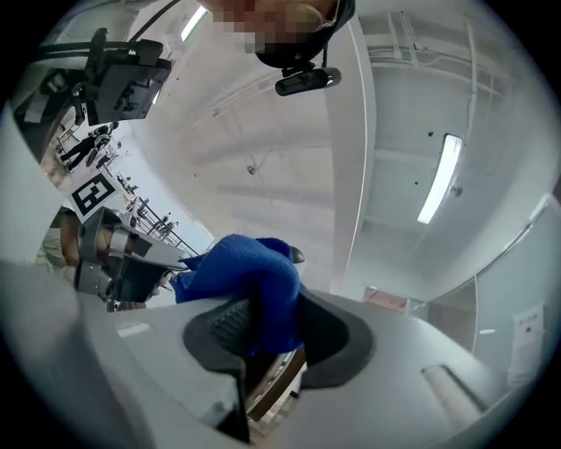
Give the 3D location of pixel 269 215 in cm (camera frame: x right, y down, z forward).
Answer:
(-38.2, -26.5, 441.4)

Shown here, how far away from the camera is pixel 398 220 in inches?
90.54

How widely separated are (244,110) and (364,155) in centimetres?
272.4

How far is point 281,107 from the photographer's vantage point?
1.889 metres

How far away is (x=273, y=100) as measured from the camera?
1.840 metres

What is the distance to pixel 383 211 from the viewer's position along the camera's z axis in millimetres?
2381

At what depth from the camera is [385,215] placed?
2411 millimetres

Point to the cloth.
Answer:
[255, 278]

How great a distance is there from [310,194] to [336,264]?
1757 mm

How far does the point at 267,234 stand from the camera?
5402mm

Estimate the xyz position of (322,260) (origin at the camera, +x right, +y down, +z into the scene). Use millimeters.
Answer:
(1433, 1283, 4408)

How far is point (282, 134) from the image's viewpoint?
229.1 cm

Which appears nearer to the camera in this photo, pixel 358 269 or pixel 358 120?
pixel 358 120

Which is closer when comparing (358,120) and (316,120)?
(358,120)

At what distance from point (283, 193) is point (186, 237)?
220.74 inches

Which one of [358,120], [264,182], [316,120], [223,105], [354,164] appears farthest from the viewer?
[264,182]

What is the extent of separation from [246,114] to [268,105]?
58.2 centimetres

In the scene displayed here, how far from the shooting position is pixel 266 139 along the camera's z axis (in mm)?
2534
